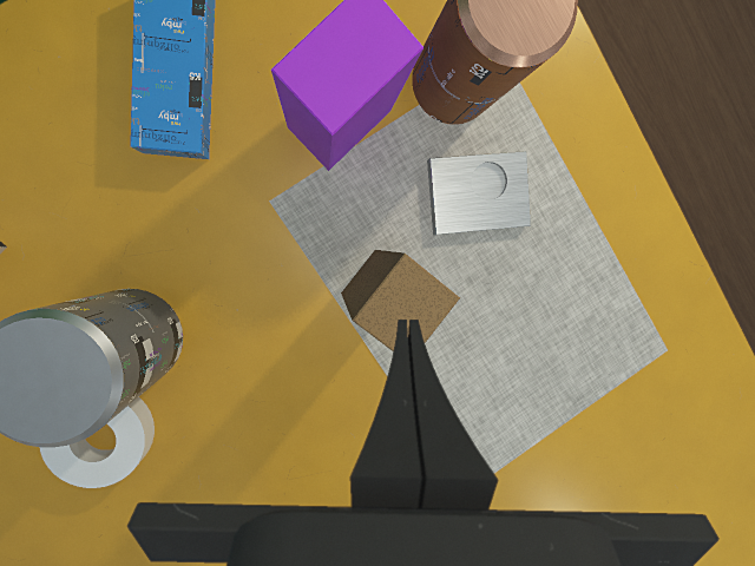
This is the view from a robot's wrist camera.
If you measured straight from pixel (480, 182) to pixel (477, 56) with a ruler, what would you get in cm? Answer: 12.6
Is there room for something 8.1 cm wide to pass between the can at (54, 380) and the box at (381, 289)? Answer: Yes.
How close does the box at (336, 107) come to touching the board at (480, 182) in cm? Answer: 4.7
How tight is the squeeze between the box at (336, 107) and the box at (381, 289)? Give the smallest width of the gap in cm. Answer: 7.1
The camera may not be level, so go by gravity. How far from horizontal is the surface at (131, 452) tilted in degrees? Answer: 0
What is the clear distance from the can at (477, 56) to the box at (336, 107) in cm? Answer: 2.2
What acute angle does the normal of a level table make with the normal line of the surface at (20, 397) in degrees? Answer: 0
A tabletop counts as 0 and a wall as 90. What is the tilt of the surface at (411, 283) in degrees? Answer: 0
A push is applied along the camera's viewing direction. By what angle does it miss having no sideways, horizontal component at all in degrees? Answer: 9
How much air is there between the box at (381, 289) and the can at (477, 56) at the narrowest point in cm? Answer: 11.2
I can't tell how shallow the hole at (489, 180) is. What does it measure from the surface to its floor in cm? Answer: 0.4
